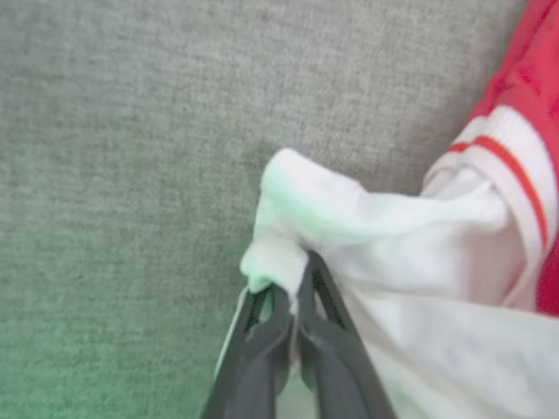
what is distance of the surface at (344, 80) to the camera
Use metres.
0.108 m

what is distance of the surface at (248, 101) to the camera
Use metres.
0.104 m

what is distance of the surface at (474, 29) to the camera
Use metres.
0.115 m

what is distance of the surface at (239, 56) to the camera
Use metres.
0.103 m

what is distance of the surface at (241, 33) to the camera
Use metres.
0.103 m

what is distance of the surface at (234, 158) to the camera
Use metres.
0.104 m

